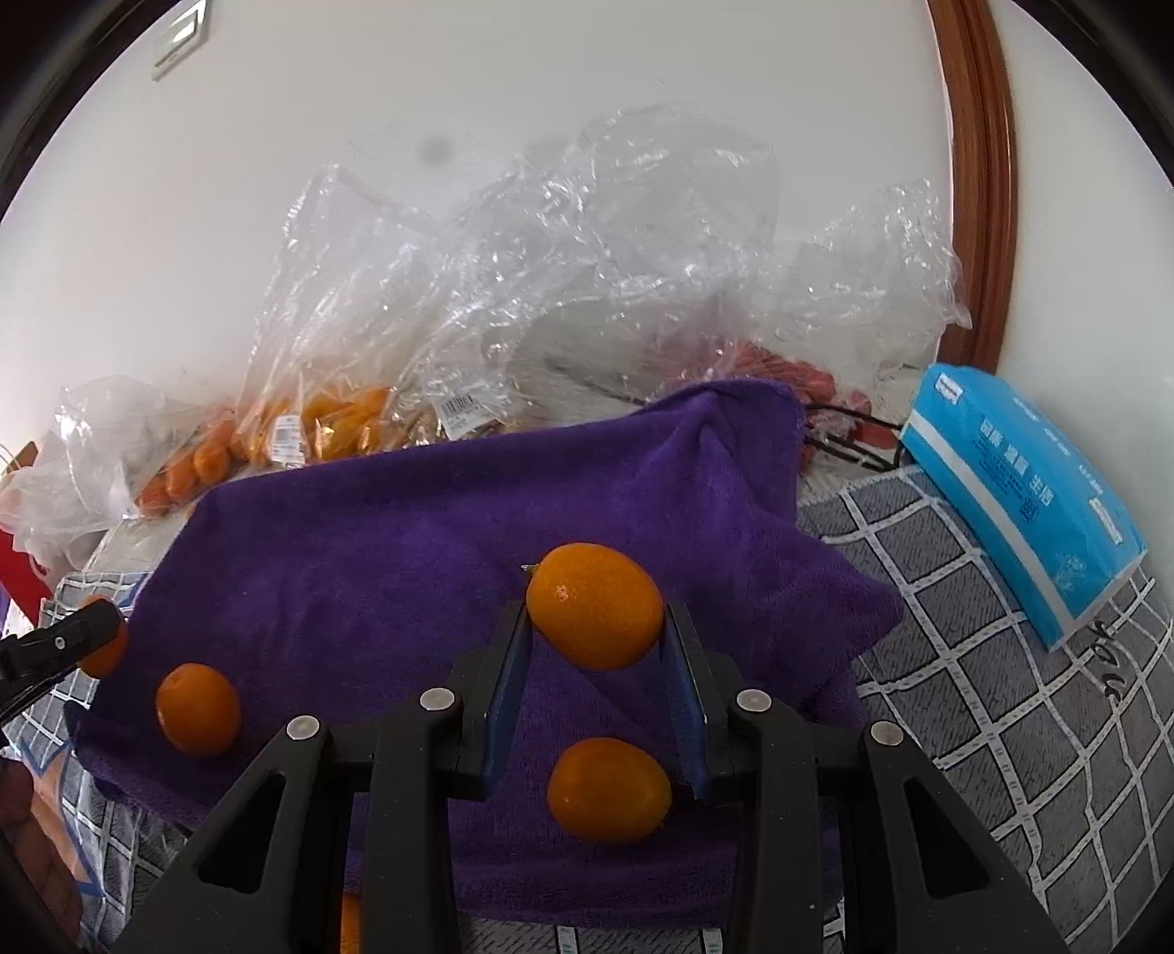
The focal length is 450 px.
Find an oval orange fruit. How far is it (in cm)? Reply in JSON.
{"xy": [596, 602], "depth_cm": 10.2}
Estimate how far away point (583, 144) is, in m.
0.126
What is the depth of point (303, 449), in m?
0.287
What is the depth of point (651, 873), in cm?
8.0
